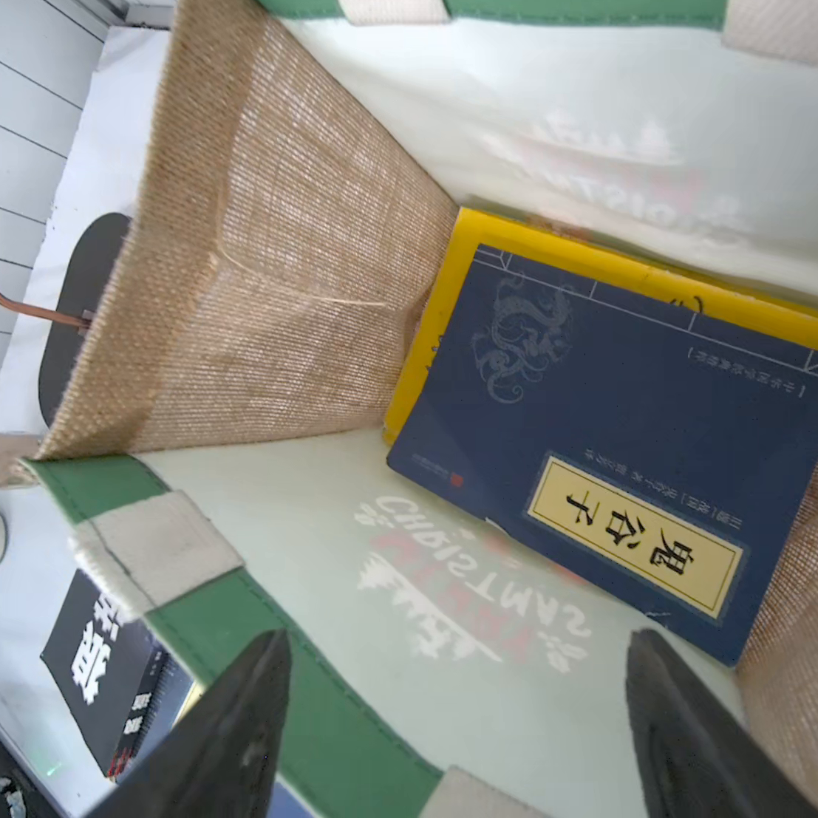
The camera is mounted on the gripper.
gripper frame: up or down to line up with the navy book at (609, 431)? down
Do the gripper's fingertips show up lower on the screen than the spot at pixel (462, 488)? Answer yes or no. Yes
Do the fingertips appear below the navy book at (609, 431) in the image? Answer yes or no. Yes
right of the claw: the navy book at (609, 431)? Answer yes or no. Yes
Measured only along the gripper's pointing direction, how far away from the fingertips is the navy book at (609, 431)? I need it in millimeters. 149
